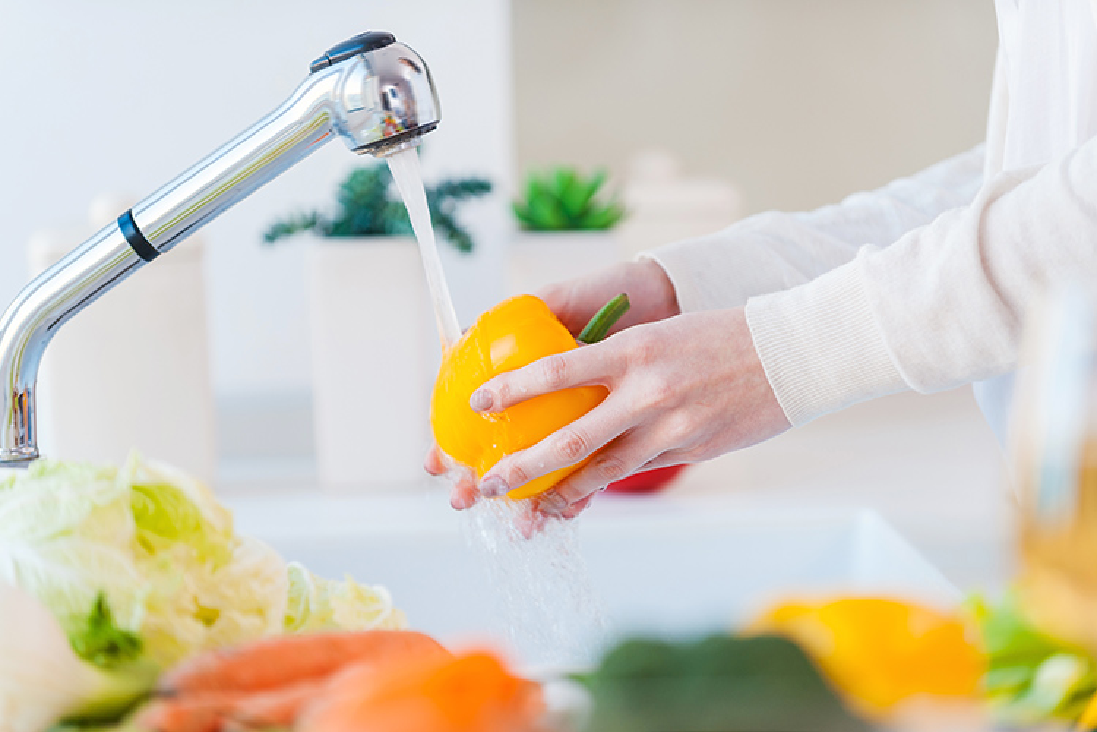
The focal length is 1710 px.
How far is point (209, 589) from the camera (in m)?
0.82
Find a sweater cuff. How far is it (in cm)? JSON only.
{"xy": [822, 346], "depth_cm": 97.3}
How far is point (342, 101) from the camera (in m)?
0.95
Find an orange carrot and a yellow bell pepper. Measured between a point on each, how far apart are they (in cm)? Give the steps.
Orange carrot: pixel (293, 660), depth ≈ 67.2 cm
Yellow bell pepper: pixel (884, 647), depth ≈ 61.4 cm
Gap in the image plane ≈ 22.1 cm
Depth gap = 67.2 - 61.4 = 5.8 cm
Total distance = sqrt(gap in the image plane^2 + depth gap^2) = sqrt(22.1^2 + 5.8^2) = 22.8 cm
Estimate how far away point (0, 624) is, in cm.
68.2
